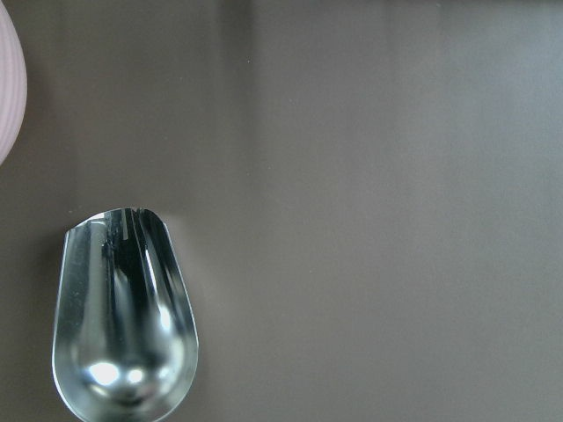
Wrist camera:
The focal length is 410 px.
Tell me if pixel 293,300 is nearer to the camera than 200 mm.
No.
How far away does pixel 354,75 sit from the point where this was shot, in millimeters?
It's 304 mm away.
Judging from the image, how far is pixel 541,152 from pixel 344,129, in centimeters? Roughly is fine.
Around 16 cm.
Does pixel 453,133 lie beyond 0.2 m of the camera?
Yes.
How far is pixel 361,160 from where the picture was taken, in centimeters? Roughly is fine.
The camera is 31 cm from pixel 361,160.
